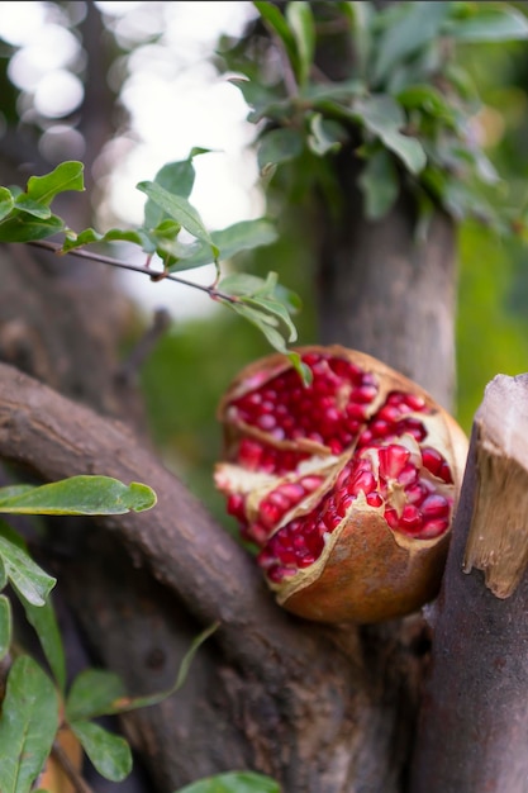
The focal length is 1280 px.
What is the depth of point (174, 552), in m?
0.394
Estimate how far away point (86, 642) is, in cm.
44.7
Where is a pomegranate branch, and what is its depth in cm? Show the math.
Pixel: (134, 267)
Edges: (33, 240), (238, 300)
Apparent size = sqrt((238 - 33)^2 + (300 - 240)^2) = 214 px
True size: about 6.1 cm
Depth = focal length * true size / apparent size = 1280 * 6.1 / 214 = 36.5 cm
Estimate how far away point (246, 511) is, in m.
0.404
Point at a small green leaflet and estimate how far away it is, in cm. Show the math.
Pixel: (113, 691)
Edges: (66, 710), (217, 627)
Apparent size = sqrt((217 - 66)^2 + (710 - 627)^2) = 172 px
True size: about 5.4 cm
Depth = focal length * true size / apparent size = 1280 * 5.4 / 172 = 40.2 cm
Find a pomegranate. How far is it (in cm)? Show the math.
Pixel: (342, 483)
Edges: (279, 354), (395, 615)
Apparent size = sqrt((395 - 279)^2 + (615 - 354)^2) = 286 px
True size: about 8.7 cm
Depth = focal length * true size / apparent size = 1280 * 8.7 / 286 = 38.9 cm
